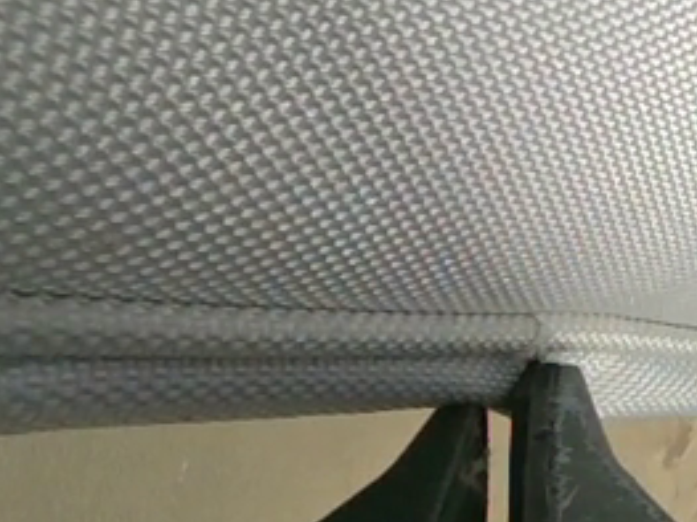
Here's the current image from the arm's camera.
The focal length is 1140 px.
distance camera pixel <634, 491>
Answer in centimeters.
10.0 centimeters.
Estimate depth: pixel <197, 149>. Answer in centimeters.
9.5 centimeters or so.
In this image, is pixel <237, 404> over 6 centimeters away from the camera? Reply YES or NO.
YES
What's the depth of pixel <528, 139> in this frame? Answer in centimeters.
11.5 centimeters or so.
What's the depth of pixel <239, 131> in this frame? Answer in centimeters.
That's 9.6 centimeters.
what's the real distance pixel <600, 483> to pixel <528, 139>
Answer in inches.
About 1.4 inches, straight-line.
